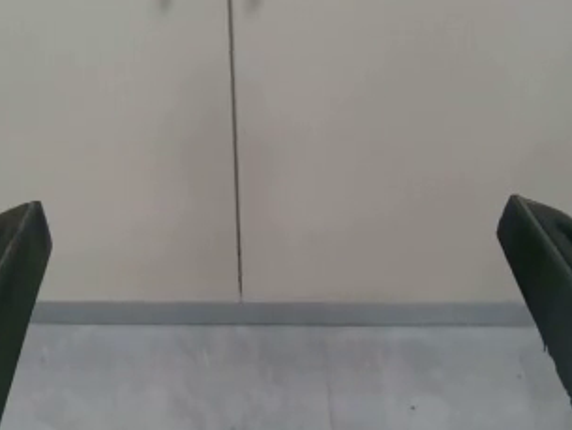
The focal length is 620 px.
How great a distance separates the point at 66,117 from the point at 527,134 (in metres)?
0.476

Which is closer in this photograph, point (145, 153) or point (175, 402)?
point (145, 153)

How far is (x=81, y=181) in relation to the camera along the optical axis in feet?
2.175

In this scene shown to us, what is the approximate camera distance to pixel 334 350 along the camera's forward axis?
87.4 centimetres

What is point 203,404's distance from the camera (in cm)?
79.5

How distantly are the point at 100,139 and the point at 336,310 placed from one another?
42.7cm

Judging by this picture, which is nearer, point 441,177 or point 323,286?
point 441,177

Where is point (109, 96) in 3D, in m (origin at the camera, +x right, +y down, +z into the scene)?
(-0.177, -0.117, 0.602)

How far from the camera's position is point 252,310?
0.885 m

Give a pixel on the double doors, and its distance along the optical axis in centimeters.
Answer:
[66, 89], 59.3 centimeters

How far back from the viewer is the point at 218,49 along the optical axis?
58.0 centimetres

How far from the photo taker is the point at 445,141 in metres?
0.664

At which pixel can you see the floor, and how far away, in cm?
(254, 408), 79.5 cm

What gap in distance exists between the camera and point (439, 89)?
62.3 cm

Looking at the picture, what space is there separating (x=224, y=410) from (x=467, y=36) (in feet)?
1.729

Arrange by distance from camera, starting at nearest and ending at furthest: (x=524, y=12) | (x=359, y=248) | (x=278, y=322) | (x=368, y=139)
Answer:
(x=524, y=12) → (x=368, y=139) → (x=359, y=248) → (x=278, y=322)

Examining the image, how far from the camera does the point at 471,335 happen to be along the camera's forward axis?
2.986 feet

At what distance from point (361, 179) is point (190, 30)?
245mm

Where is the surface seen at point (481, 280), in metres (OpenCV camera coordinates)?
(0.244, 0.084, 0.801)
